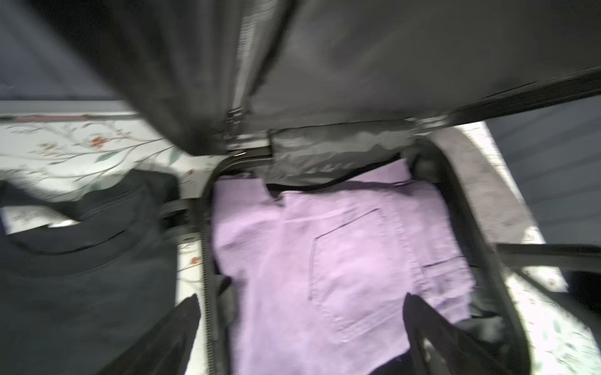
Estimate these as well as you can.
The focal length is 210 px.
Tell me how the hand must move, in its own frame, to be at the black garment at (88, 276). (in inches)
Left by 8.8 in, down by 3.6 in, forward by 4.0 in.

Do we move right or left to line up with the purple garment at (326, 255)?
Right.

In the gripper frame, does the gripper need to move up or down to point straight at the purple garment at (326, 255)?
Down.

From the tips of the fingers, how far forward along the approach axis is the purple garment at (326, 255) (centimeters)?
14.8 cm.

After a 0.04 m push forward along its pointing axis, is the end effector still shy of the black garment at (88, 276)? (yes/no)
Yes.

